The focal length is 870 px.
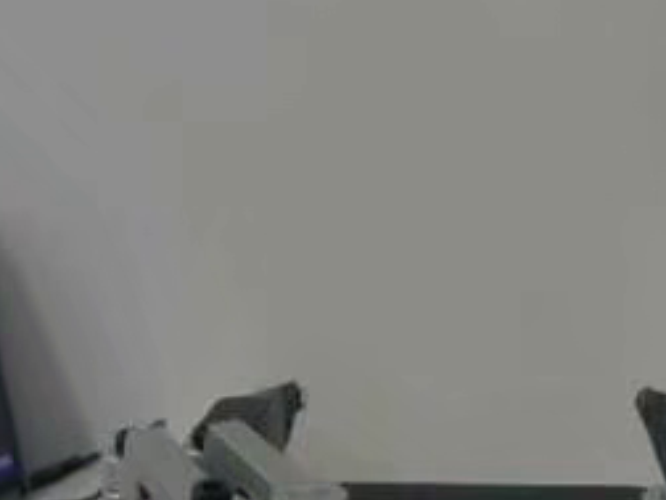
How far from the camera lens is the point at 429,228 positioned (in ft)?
2.25

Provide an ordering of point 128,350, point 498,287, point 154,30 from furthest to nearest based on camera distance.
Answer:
point 128,350
point 154,30
point 498,287

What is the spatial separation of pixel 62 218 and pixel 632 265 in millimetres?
485

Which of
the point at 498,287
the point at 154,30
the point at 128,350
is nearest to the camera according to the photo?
the point at 498,287

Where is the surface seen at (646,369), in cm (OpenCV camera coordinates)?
(24.1, 9.2, 65.1)

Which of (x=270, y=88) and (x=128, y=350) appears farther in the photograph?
(x=128, y=350)

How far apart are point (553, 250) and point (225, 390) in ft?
1.00

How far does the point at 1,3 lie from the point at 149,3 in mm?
139

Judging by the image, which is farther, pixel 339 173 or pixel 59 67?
pixel 59 67

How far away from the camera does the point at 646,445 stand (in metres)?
0.66

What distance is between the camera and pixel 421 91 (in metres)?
0.67

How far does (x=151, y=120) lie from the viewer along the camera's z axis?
745 mm

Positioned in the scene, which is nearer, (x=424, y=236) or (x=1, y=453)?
(x=424, y=236)

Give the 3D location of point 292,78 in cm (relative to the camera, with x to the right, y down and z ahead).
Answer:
(-3.1, -13.8, 70.0)

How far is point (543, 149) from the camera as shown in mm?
648

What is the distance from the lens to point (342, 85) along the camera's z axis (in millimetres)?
689

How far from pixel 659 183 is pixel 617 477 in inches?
9.14

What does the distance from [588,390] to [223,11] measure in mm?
419

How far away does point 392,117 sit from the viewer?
0.68 meters

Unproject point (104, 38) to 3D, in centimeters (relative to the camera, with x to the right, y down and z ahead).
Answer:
(-19.0, -17.8, 74.6)

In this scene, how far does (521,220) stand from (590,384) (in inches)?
5.45

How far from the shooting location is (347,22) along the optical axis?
678mm

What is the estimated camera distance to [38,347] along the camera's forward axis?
818 millimetres
